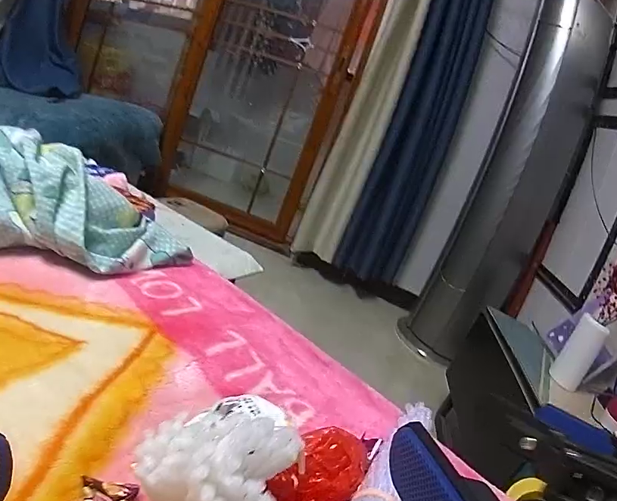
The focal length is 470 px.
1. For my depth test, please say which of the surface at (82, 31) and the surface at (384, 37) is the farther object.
The surface at (82, 31).
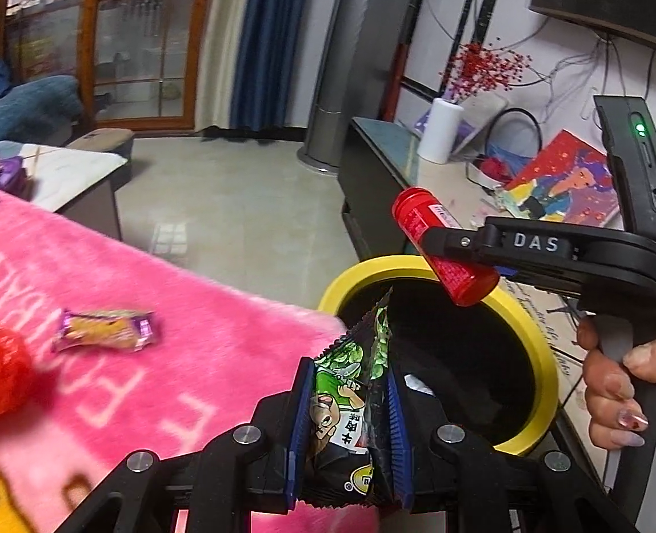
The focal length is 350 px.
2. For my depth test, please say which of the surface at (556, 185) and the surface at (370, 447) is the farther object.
The surface at (556, 185).
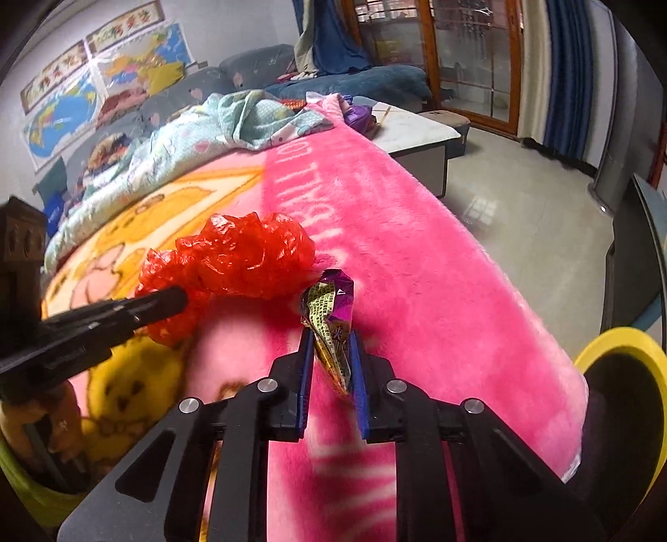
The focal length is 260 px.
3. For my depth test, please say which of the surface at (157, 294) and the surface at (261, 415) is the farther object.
The surface at (157, 294).
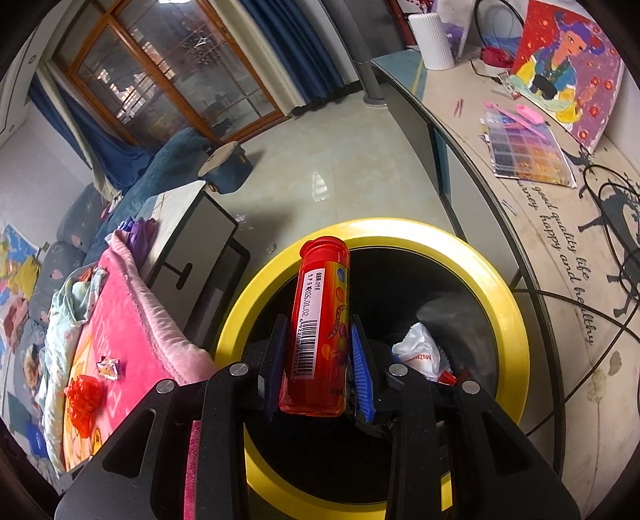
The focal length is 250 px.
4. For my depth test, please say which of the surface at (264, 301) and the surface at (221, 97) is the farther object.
The surface at (221, 97).
